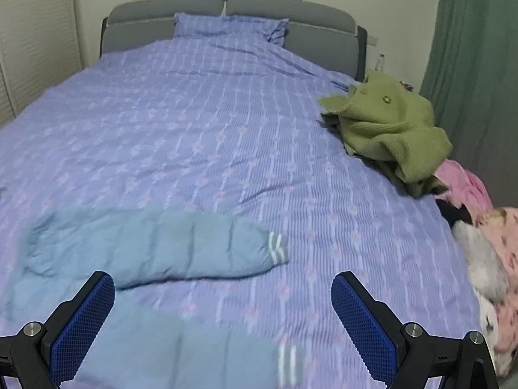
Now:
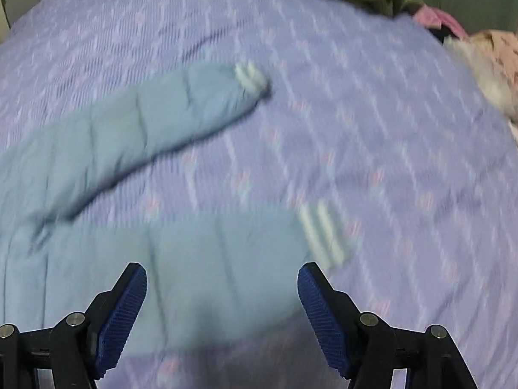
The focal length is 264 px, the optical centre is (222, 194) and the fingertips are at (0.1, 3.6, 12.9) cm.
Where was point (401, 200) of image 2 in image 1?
[351, 358]
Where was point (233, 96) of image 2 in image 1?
[260, 257]
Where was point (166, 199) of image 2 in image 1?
[200, 308]
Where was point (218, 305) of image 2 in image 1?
[211, 384]
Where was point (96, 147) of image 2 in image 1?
[155, 249]
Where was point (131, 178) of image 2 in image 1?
[180, 283]
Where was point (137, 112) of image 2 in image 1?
[191, 239]
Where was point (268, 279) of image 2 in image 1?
[246, 379]
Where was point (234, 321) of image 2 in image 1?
out of view
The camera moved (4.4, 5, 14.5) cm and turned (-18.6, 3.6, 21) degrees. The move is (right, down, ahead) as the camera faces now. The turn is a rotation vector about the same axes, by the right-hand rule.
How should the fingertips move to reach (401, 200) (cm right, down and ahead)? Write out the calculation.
In image 1: (351, 358)
Lens distortion: too large to triangulate
Depth by eye ≈ 24.0 cm
Right of the camera ≈ 19.5 cm
Down from the camera ≈ 0.7 cm
From the fingertips = (right, down, depth) − fingertips = (19.5, 0.7, 24.0) − (0.1, 3.6, 12.9) = (19.4, -2.9, 11.1) cm
Between the fingers? no
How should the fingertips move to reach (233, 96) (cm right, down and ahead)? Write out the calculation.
In image 1: (260, 257)
Lens distortion: too large to triangulate
Depth by eye ≈ 31.1 cm
Right of the camera ≈ 1.4 cm
Down from the camera ≈ -12.1 cm
From the fingertips = (right, down, depth) − fingertips = (1.4, -12.1, 31.1) − (0.1, 3.6, 12.9) = (1.3, -15.7, 18.2) cm
Between the fingers? no
